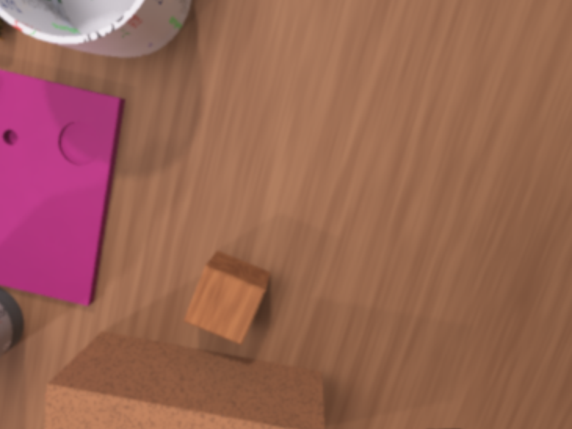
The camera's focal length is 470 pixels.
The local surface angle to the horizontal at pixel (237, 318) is 0°.
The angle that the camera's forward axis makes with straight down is 11°.
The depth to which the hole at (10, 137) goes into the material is 0.007 meters.
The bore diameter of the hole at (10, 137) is 0.011 meters.
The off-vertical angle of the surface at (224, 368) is 0°.
